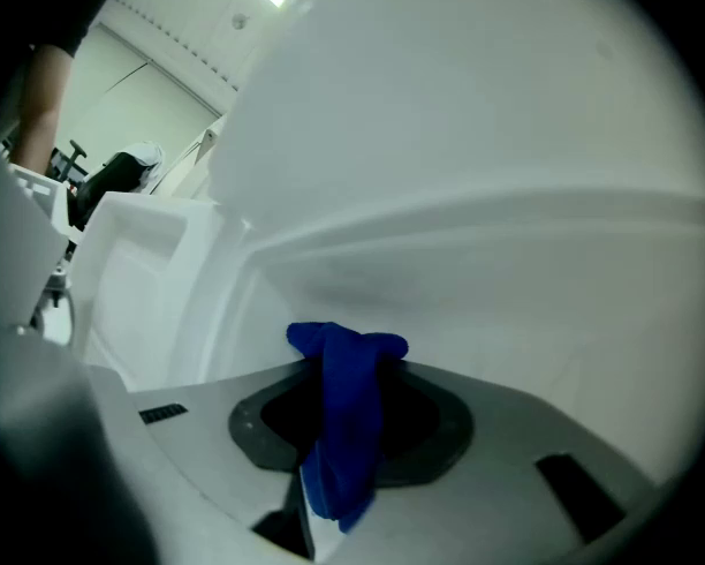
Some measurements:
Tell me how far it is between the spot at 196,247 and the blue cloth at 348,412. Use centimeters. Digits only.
13.2
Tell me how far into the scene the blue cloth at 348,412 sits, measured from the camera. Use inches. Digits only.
3.3
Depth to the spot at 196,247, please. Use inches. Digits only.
3.3
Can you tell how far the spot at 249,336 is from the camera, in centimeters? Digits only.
9.0
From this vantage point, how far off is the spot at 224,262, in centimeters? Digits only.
8.9
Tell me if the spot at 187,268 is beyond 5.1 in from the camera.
No.
